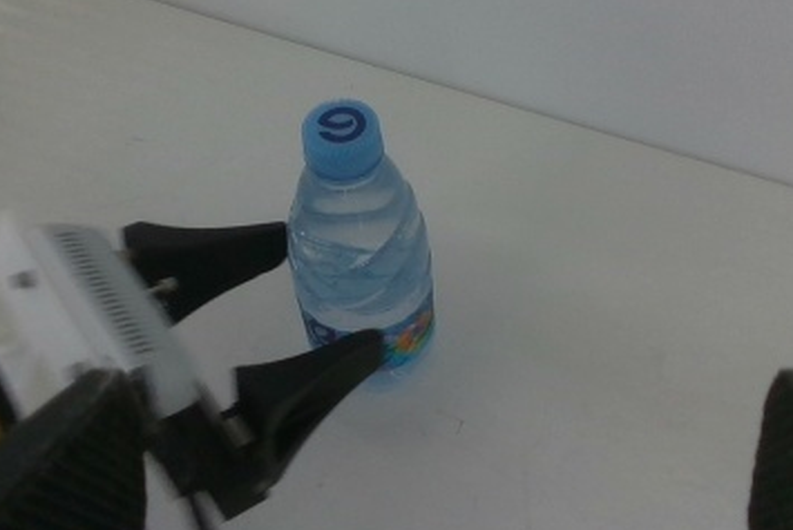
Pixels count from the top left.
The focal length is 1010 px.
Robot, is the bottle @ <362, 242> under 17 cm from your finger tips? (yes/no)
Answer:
no
